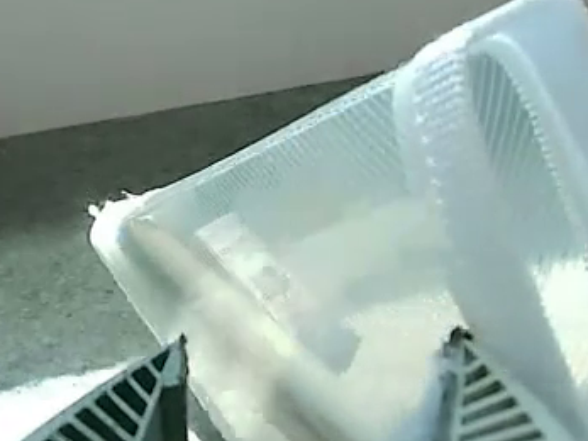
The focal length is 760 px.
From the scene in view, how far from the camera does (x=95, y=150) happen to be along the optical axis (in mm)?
488

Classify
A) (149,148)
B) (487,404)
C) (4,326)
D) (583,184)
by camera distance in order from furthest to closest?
(149,148) → (4,326) → (583,184) → (487,404)

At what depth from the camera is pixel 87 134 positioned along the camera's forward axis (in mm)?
501

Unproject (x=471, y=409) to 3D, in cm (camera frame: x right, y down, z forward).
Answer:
(2.3, 2.5, 10.3)

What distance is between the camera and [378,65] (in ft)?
1.865

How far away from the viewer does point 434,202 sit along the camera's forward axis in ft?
0.393

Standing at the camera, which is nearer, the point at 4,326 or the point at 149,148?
the point at 4,326

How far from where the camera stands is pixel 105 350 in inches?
13.91

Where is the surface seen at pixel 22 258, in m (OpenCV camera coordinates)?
(-0.146, 0.020, 0.399)

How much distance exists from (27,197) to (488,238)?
373 millimetres

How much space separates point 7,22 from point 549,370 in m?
0.393

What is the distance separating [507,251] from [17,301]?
12.13 inches

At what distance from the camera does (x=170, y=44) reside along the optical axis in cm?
48.5

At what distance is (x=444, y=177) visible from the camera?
119 mm

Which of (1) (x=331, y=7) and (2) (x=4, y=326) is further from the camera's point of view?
(1) (x=331, y=7)

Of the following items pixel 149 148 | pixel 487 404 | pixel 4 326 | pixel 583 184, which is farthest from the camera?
pixel 149 148

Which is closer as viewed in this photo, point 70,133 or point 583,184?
point 583,184

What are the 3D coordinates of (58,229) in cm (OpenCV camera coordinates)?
(-13.3, 0.5, 42.1)

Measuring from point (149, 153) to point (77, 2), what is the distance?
0.102 meters

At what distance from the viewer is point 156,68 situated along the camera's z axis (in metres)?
0.491

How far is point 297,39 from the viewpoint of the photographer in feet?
1.720

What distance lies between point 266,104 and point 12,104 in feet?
0.580

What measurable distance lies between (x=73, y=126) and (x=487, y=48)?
422mm
